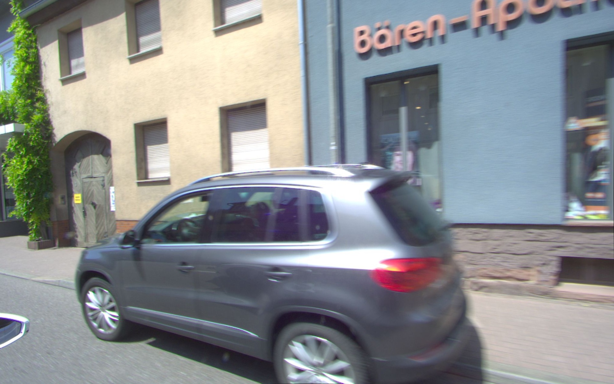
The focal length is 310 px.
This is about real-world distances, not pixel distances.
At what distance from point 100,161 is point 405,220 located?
872 centimetres

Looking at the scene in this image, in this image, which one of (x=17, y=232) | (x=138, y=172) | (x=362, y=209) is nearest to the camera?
(x=362, y=209)

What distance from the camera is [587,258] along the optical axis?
3724mm

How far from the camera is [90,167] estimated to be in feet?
27.7

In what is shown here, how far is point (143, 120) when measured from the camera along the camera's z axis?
7.00 metres

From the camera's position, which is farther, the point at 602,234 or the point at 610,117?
the point at 610,117

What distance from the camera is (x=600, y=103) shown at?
159 inches

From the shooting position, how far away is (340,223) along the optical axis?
6.81ft

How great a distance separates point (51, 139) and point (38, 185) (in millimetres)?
1256

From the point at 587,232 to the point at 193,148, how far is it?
250 inches

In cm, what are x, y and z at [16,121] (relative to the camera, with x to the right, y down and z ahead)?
(-895, -225, 964)

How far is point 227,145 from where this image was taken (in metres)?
6.19

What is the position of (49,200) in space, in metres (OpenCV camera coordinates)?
(-7.15, 0.06, 8.70)

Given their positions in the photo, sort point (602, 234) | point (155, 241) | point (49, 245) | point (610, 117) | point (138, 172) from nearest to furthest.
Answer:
1. point (155, 241)
2. point (602, 234)
3. point (610, 117)
4. point (138, 172)
5. point (49, 245)

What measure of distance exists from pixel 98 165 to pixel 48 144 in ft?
5.93

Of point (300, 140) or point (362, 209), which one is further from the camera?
point (300, 140)

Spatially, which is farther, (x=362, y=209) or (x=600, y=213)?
(x=600, y=213)

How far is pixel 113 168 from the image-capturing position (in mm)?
7533

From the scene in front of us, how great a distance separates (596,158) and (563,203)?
3.00ft

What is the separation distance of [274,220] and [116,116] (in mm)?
6970

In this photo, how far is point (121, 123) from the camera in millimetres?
7333

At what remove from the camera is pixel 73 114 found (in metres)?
8.17

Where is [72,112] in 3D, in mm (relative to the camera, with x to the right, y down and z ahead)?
(-6114, -2143, 8178)
